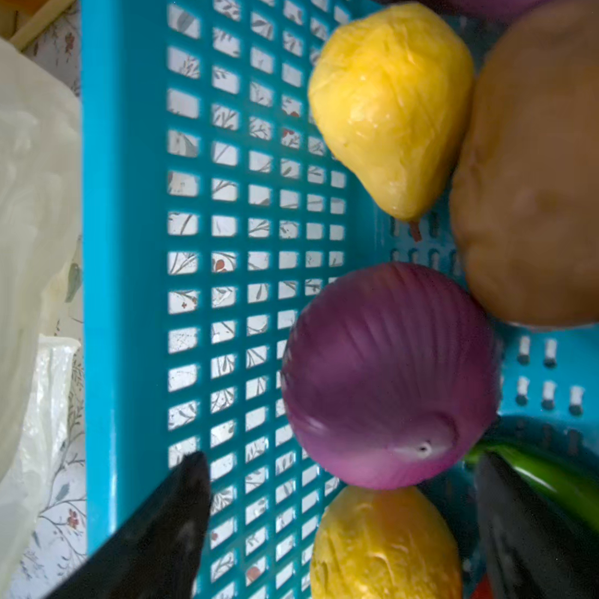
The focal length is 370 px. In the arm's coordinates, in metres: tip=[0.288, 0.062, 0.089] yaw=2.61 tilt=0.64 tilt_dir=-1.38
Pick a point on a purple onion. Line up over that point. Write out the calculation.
Purple onion: pixel (391, 354)
Where the gripper would land: (361, 450)
Gap right in the image ≈ 0.007 m
Gap up in the image ≈ 0.025 m
Image right, in the arm's axes = (cos(yaw), sin(yaw)) = (cos(2.61), sin(2.61)) = (-0.862, 0.507)
Image up, in the arm's axes = (-sin(yaw), cos(yaw)) = (-0.507, -0.862)
Move = gap right × image right + gap up × image up = 0.007 × (-0.862, 0.507) + 0.025 × (-0.507, -0.862) = (-0.019, -0.018) m
New position = tip + move = (0.288, 0.062) + (-0.019, -0.018) = (0.269, 0.044) m
Length of the move = √((-0.019)² + (-0.018)²) = 0.026 m
Lined up already (within 0.02 m)? 0.026 ≥ 0.02, so no
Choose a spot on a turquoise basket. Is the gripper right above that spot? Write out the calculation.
Turquoise basket: pixel (228, 215)
Where the gripper would land: (361, 450)
Gap right in the image ≈ -0.044 m
Gap up in the image ≈ 0.065 m
Image right, in the arm's axes = (cos(yaw), sin(yaw)) = (cos(2.61), sin(2.61)) = (-0.862, 0.507)
Image up, in the arm's axes = (-sin(yaw), cos(yaw)) = (-0.507, -0.862)
Move = gap right × image right + gap up × image up = -0.044 × (-0.862, 0.507) + 0.065 × (-0.507, -0.862) = (0.005, -0.078) m
New position = tip + move = (0.288, 0.062) + (0.005, -0.078) = (0.293, -0.016) m
Length of the move = √(0.005² + (-0.078)²) = 0.078 m
Lined up (within 0.02 m)? 0.078 ≥ 0.02, so no
